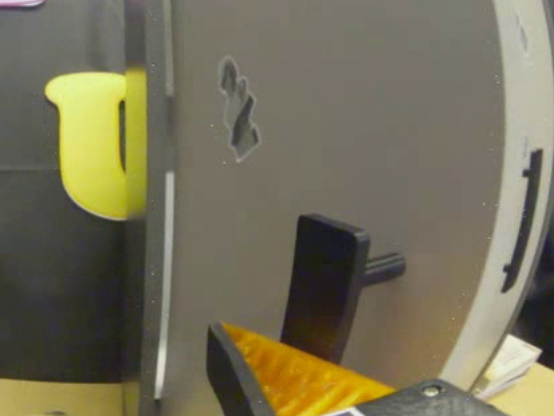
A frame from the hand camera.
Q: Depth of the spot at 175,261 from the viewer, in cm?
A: 36.1 centimetres
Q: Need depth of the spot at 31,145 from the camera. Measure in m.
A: 0.715 metres
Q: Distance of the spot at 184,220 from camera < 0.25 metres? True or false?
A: false
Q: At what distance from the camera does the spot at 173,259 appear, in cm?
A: 36.2 centimetres
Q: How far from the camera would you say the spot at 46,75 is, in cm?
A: 71.1 centimetres
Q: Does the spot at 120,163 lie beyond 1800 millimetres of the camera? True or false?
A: false
